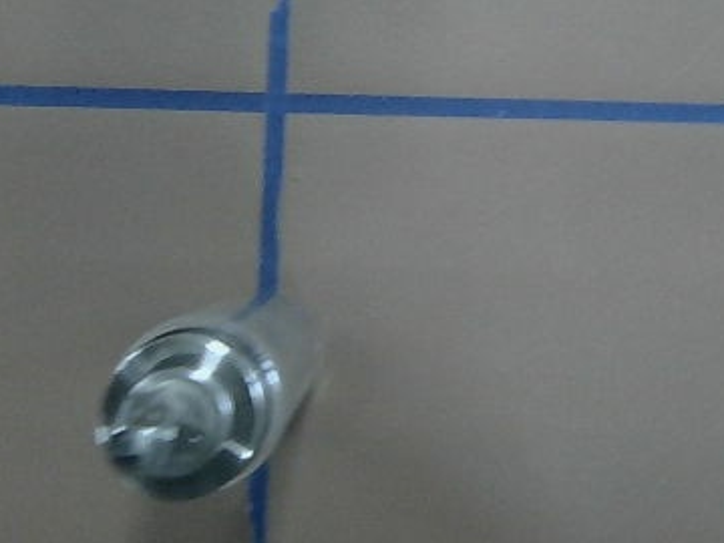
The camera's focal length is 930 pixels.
What's the z-distance of the point at 598,342 from the camera?
about 46.5 centimeters

Compute the depth of the point at 592,451 in camera coordinates.
about 47.1 centimeters

Taking depth into account, what's the distance between the point at 592,451 and the point at 131,509?
about 22.9 centimeters

If I drew a straight line from the point at 670,531 to the point at 598,342, how long would it be?
about 10.3 centimeters

From the camera, how far is the point at 535,202?
about 45.9 centimeters

